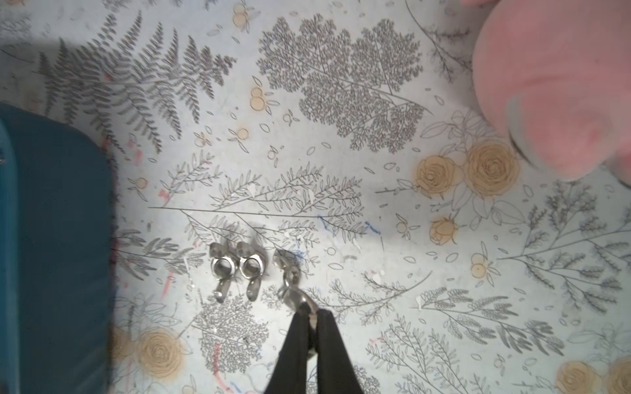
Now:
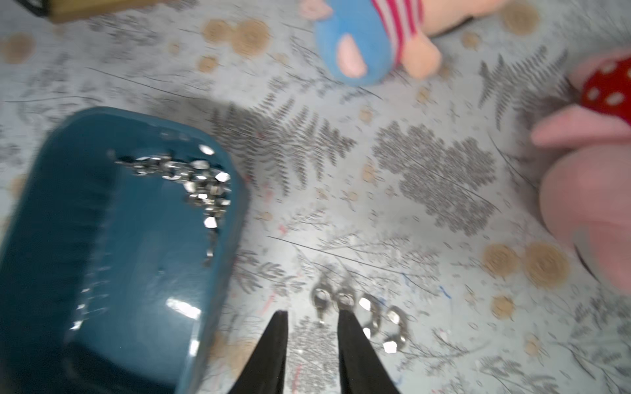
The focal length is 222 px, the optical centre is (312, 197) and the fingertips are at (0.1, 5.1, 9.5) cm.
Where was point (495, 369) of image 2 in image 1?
[440, 301]
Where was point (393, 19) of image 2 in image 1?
out of view
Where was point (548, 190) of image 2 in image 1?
[478, 63]
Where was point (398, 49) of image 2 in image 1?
out of view
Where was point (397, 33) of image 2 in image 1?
out of view
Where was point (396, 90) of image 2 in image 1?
out of view
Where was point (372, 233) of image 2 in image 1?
[275, 175]
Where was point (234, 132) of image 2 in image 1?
[74, 82]
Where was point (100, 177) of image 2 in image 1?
out of view
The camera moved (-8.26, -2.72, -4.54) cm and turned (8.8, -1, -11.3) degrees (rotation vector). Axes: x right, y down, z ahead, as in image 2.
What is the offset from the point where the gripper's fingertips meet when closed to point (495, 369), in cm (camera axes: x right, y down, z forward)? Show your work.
Same point in image 1: (440, 301)
Lens distortion: small
Corrected for the turn = (440, 301) rotated by (-8.8, 1, 11.3) degrees = (429, 375)
Disparity in x = 429 − 495 = -66 px
Pixels from centre = 429 − 312 = 117 px
Depth = (focal length × move right − pixels from centre × move ahead) ÷ disparity = (222 × (-8.26) − 117 × (-4.54)) ÷ (-66) = (-1833.72 − (-531.18)) ÷ (-66) = -1302.54 ÷ (-66) = 19.7 cm
Right of the camera ≈ 16.4 cm
Down from the camera ≈ 14.3 cm
From the fingertips = (right, down, depth) − fingertips = (16.4, 14.3, 19.7) − (0.1, 5.1, 9.5) = (16.3, 9.2, 10.2) cm
If I closed now, would that point be between the fingertips? no
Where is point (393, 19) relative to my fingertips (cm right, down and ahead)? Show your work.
Same point in image 1: out of view, so can't triangulate
Depth by eye ≈ 17.0 cm
Right of the camera ≈ 6.3 cm
Down from the camera ≈ -12.8 cm
From the fingertips = (right, down, depth) − fingertips = (6.3, -12.8, 17.0) − (0.1, 5.1, 9.5) = (6.2, -17.9, 7.5) cm
If I closed now, would that point be between the fingertips? no
